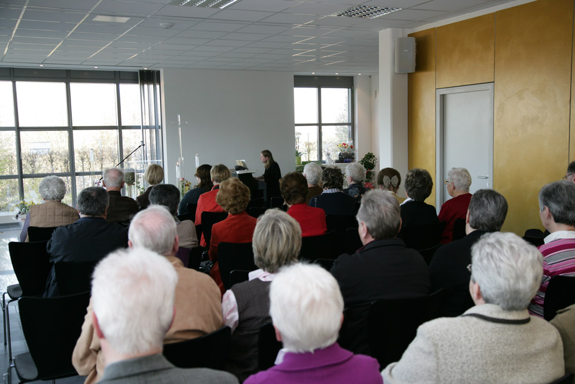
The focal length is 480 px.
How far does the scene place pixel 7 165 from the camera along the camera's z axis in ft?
36.0

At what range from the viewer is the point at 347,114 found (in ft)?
48.8

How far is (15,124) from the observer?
1091 centimetres

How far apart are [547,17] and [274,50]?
5025mm

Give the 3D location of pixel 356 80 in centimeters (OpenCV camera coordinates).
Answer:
(208, -336, 1461)

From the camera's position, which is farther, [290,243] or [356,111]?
[356,111]

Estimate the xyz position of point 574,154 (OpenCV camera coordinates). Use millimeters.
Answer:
(3246, -423, 5453)

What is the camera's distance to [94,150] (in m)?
11.8

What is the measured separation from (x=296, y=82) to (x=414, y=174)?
33.2 feet

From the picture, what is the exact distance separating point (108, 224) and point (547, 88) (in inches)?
202

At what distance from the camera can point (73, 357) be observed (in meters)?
2.03

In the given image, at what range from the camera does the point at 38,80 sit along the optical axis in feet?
36.4

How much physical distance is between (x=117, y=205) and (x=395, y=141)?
15.3 ft

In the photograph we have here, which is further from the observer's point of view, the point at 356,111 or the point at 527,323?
the point at 356,111

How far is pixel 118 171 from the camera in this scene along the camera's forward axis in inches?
192

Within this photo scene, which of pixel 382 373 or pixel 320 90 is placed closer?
pixel 382 373

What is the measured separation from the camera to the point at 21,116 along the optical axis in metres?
11.0

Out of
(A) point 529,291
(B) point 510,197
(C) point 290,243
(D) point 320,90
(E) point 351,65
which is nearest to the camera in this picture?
(A) point 529,291

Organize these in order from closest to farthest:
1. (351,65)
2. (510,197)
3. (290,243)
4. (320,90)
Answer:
1. (290,243)
2. (510,197)
3. (351,65)
4. (320,90)

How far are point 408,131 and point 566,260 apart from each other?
5.52 metres

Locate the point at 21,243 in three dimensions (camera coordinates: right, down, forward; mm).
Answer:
(-1933, 373, 3512)

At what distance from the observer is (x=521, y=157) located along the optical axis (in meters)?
6.09

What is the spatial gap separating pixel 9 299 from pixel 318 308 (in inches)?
203
